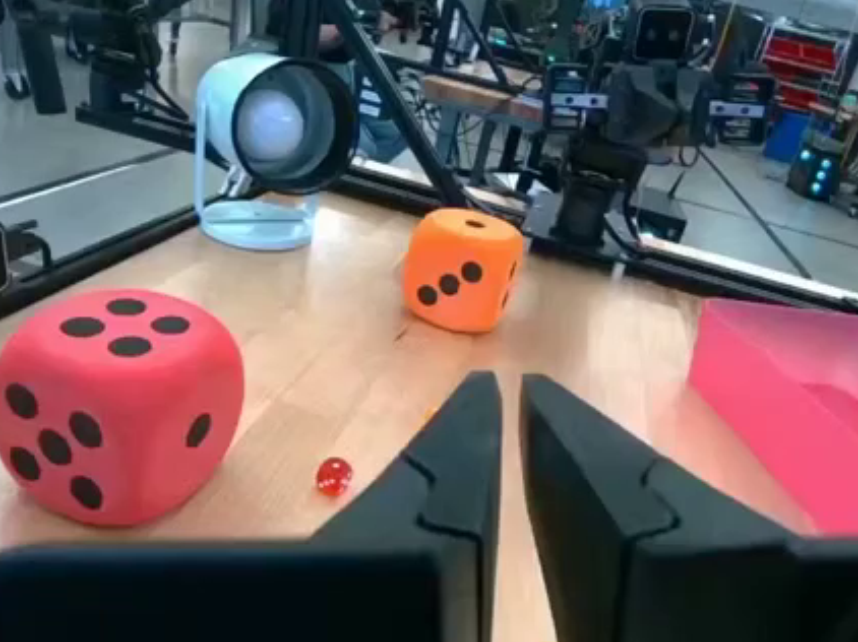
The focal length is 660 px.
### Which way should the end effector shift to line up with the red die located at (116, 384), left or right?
Left.

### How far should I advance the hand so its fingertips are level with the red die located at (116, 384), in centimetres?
13.8 centimetres.

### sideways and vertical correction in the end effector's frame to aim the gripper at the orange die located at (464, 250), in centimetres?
Left: 0.3 centimetres, then down: 9.3 centimetres.

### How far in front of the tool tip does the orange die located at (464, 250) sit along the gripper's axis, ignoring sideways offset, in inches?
15.4 inches.

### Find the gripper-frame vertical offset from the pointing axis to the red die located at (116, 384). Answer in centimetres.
Down: 7.2 centimetres.

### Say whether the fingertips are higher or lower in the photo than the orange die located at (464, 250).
Lower.

